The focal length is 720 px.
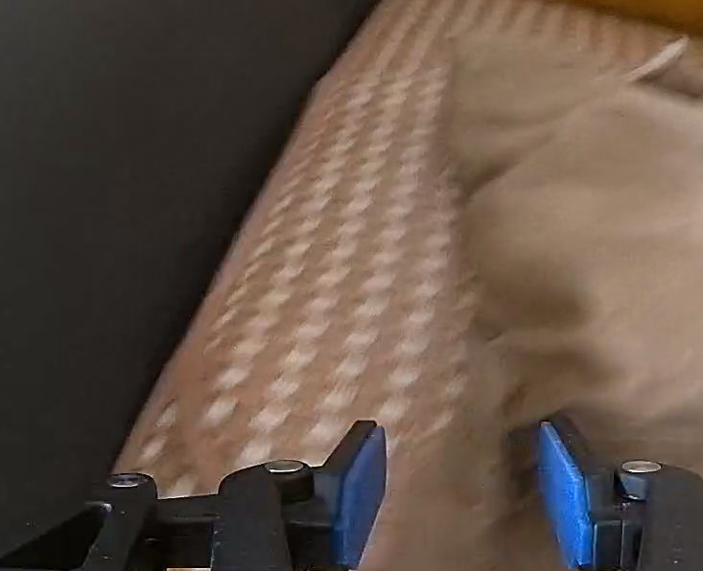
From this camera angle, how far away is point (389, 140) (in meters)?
0.320

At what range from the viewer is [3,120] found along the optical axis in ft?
0.648

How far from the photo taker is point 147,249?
0.264 metres

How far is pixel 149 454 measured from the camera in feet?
0.740

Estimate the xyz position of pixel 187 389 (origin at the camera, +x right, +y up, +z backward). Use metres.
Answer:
(-0.056, -0.035, -0.237)

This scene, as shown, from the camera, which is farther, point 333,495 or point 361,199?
point 361,199

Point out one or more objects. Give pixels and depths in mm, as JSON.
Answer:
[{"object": "checked sofa seat", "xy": [321, 227], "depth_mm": 282}]

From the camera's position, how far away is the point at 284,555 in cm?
8.0

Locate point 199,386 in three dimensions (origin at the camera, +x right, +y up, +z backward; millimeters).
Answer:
(-52, -34, -237)

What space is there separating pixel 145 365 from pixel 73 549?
176 mm

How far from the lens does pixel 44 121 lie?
213 millimetres

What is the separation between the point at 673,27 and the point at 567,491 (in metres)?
0.420

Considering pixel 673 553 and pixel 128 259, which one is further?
pixel 128 259

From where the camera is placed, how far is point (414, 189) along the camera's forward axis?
295 mm

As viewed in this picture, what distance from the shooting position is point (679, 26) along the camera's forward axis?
1.377 feet

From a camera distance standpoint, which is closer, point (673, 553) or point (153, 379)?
point (673, 553)

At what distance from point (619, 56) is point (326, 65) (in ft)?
0.555

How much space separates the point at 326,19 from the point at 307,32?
0.025m
